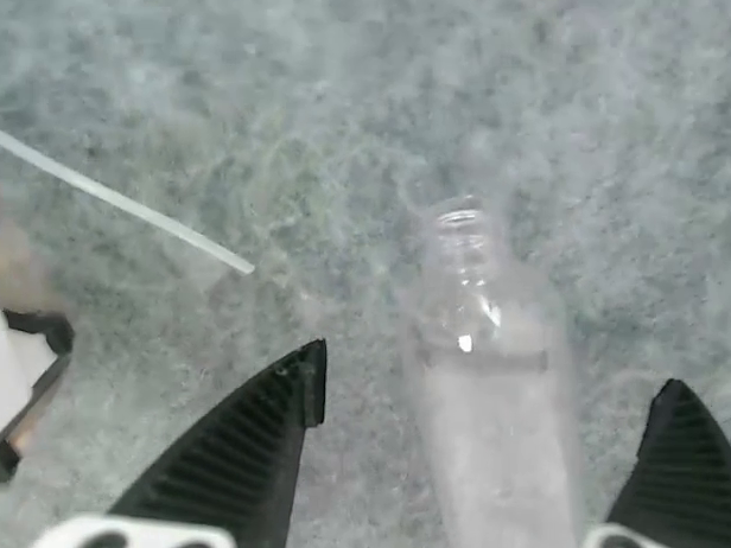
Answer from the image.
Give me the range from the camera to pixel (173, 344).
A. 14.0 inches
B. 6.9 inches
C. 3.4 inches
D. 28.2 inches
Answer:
B.
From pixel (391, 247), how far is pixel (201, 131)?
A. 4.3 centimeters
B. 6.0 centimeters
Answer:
B.
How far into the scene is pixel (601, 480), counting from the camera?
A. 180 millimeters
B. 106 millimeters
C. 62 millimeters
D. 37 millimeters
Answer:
A.
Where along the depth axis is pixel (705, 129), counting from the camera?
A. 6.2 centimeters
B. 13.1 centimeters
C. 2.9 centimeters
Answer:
B.
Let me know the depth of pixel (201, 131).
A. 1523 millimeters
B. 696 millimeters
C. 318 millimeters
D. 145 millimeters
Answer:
D.
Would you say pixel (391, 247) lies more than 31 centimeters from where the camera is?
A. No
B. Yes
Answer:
A.
